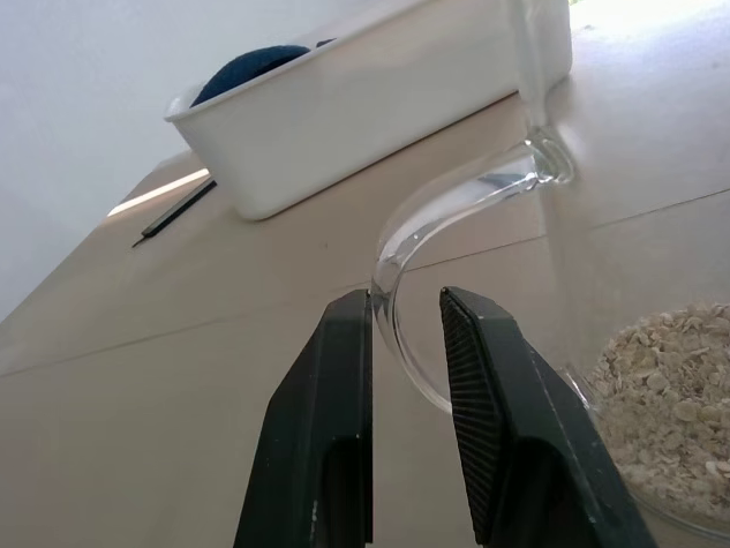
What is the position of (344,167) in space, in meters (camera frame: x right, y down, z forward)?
(-0.013, -0.071, 0.302)

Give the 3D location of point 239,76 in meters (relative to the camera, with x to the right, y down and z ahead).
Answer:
(-0.074, -0.117, 0.265)

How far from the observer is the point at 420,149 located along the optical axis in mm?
309

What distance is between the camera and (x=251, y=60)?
0.854 feet

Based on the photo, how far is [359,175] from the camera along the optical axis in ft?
1.013

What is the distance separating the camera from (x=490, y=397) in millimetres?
63

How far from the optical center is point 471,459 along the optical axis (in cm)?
7.1

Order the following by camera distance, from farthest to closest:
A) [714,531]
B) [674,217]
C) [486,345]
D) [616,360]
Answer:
[674,217], [616,360], [714,531], [486,345]

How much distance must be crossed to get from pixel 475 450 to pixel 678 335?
0.295 ft

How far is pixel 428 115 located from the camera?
1.002ft

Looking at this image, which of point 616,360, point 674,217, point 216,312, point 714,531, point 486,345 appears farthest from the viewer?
point 216,312

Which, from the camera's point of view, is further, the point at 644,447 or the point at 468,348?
the point at 644,447

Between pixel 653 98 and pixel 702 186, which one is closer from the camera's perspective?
pixel 702 186

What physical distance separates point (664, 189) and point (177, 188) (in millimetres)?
432

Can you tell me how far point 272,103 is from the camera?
0.861 ft

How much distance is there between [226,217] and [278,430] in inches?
12.18

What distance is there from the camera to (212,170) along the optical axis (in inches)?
11.92

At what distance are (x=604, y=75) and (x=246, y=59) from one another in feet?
0.752

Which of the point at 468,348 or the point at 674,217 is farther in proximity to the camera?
the point at 674,217

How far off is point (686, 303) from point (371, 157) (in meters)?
0.212

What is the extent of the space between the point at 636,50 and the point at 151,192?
492 mm

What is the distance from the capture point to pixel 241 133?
10.72 inches

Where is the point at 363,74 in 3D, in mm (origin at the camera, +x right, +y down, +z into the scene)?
(0, -120, 268)
